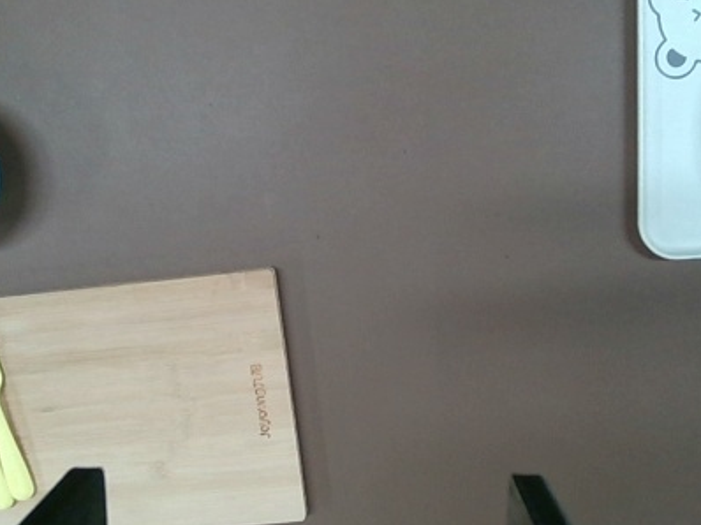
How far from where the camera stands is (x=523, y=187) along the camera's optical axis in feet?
1.955

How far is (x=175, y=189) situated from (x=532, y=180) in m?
0.314

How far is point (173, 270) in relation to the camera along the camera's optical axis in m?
0.613

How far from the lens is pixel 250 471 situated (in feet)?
2.063

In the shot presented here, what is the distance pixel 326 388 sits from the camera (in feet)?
2.061

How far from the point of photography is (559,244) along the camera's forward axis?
23.74 inches

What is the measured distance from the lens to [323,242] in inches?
23.90

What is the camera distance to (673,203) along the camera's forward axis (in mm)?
592

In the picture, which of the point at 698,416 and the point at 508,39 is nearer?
the point at 508,39

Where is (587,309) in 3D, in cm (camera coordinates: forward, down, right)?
(61.2, 4.2, 21.2)

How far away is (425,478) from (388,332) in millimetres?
145

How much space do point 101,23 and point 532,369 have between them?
487 millimetres

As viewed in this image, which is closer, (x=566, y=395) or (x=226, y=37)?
(x=226, y=37)

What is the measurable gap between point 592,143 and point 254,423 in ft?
1.276

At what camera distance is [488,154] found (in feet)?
1.942

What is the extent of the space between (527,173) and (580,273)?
0.334 ft

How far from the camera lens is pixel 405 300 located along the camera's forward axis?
61.4 cm

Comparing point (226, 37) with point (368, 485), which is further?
point (368, 485)

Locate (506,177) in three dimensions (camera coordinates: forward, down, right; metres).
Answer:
(0.595, -0.075, 0.136)

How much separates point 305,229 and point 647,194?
30.0cm

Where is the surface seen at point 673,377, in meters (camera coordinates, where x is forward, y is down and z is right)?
(0.620, 0.105, 0.294)
